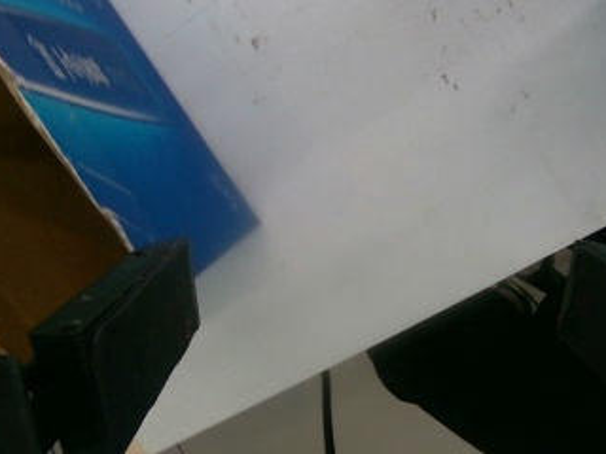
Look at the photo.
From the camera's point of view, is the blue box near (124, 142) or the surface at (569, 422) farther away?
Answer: The surface at (569, 422).
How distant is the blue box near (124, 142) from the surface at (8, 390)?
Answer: 187mm.
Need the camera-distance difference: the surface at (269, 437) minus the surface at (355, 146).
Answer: 844mm.
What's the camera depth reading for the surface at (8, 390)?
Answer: 56mm.
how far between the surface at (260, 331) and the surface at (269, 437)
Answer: 946mm.
